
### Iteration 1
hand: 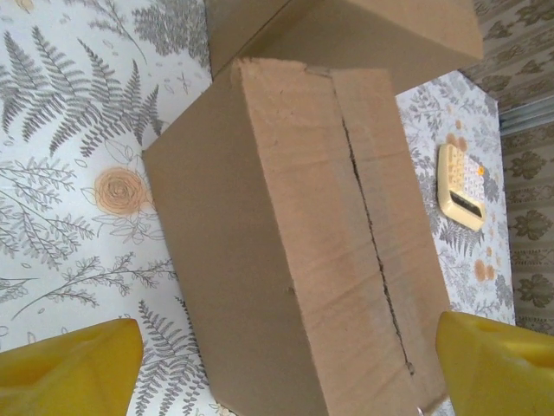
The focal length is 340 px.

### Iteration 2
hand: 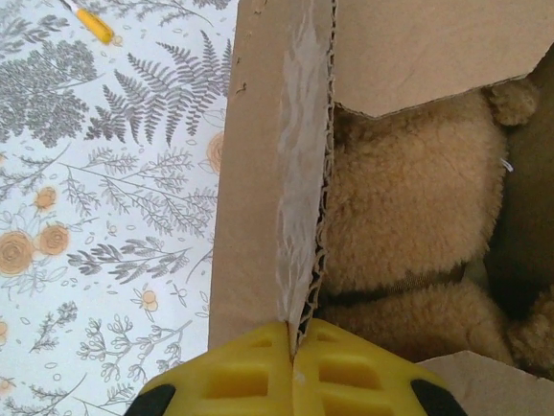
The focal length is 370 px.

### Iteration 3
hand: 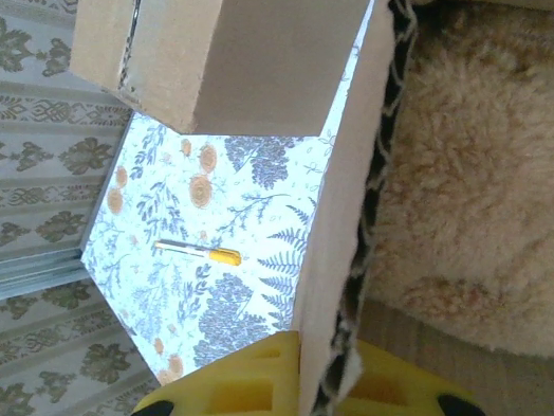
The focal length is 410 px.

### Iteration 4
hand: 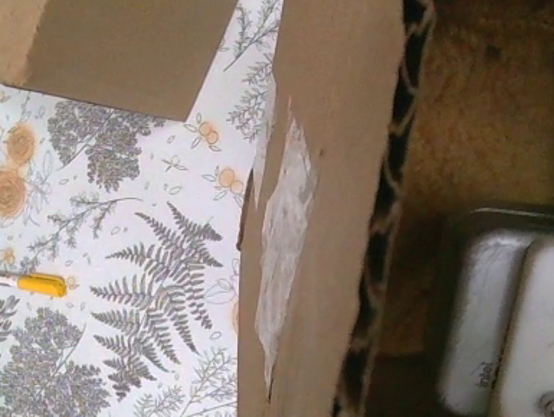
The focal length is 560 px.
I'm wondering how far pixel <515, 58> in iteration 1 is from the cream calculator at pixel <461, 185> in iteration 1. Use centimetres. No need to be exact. 30
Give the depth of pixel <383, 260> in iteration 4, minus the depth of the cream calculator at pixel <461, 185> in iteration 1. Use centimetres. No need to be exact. -51
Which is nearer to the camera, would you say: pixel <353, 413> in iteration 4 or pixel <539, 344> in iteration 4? pixel <353, 413> in iteration 4
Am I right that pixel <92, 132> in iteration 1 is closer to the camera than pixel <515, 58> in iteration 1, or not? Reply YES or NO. YES.
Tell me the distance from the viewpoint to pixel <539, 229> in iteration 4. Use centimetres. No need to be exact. 11
